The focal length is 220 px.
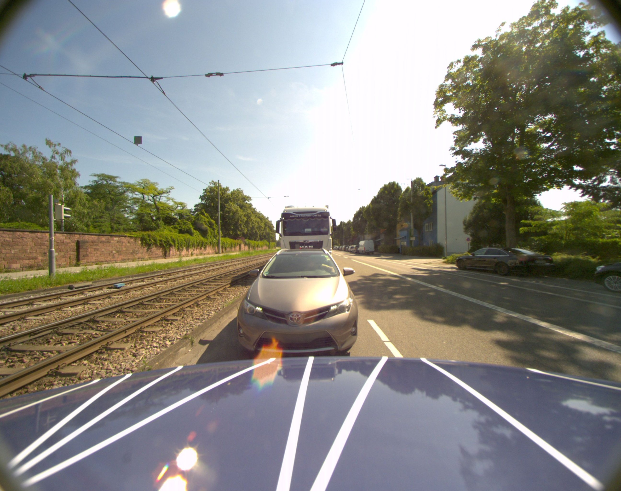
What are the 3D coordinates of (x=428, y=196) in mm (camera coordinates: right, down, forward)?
(15787, -6893, 29509)

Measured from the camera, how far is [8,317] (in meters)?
5.33

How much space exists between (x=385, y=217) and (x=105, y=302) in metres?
39.1

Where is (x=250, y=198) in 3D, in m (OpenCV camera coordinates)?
(-17.66, -14.23, 63.32)

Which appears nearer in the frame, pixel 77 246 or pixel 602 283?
pixel 602 283

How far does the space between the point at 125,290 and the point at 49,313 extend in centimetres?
342

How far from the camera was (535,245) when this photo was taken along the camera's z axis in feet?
52.2

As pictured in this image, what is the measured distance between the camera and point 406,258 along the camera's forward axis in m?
27.1

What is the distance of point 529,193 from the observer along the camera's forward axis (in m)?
14.2

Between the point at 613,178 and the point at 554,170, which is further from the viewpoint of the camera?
the point at 613,178

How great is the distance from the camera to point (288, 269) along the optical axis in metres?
4.86

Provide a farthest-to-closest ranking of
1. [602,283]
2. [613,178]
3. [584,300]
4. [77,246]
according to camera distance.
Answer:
[613,178] → [77,246] → [602,283] → [584,300]

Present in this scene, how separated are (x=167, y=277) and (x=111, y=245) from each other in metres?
8.08

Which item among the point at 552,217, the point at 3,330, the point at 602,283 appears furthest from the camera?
the point at 552,217

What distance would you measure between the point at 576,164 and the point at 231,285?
1881 cm

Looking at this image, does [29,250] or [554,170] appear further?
[554,170]

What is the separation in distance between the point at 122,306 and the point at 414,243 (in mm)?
36440

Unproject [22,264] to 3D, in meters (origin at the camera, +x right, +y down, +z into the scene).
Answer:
(-14.47, 0.80, 10.92)

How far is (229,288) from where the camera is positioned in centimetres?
854

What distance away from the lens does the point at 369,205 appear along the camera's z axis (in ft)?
172

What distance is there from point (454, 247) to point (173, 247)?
1398 inches

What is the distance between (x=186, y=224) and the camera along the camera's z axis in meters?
27.0

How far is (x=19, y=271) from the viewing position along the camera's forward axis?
10769 millimetres
